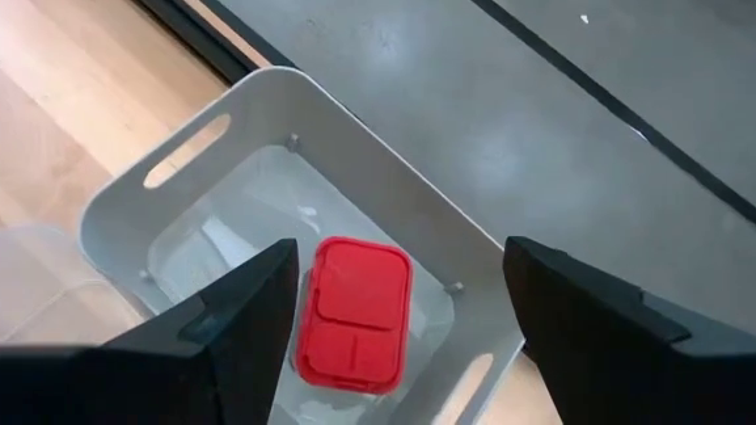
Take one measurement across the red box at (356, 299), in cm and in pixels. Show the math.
True span ≈ 6.5 cm
Endpoints: (346, 389), (363, 241)
Span in pixels = sqrt((363 - 346)^2 + (389 - 241)^2) = 149 px
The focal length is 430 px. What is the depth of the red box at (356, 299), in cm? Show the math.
Depth = focal length * true span / span in pixels = 430 * 6.5 / 149 = 18.8 cm
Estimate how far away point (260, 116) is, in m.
0.255
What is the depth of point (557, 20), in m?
1.656
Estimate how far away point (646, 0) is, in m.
1.817
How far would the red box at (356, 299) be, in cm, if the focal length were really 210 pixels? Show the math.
Depth = focal length * true span / span in pixels = 210 * 6.5 / 149 = 9.2 cm
